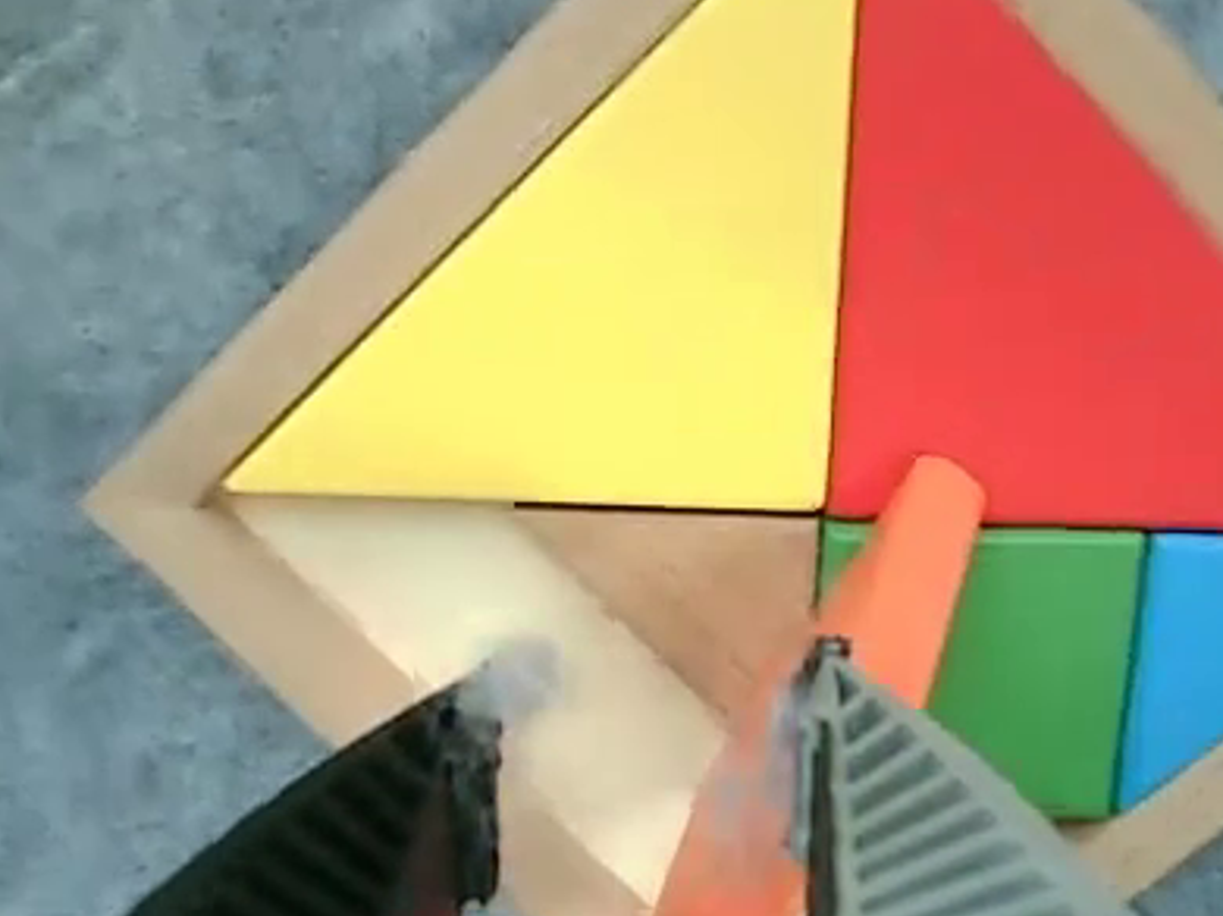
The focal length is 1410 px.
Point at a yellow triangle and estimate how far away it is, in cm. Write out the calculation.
Location: (622, 337)
Edges: (539, 167), (827, 456)
Apparent span = sqrt((827 - 539)^2 + (456 - 167)^2) = 408 px
Real span: about 4.5 cm
Distance from the camera = focal length * real span / apparent span = 1410 * 4.5 / 408 = 15.6 cm
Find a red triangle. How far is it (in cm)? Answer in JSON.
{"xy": [1055, 334], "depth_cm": 15.2}
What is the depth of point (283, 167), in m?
0.162
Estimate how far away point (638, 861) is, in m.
0.177
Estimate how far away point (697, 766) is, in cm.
17.3
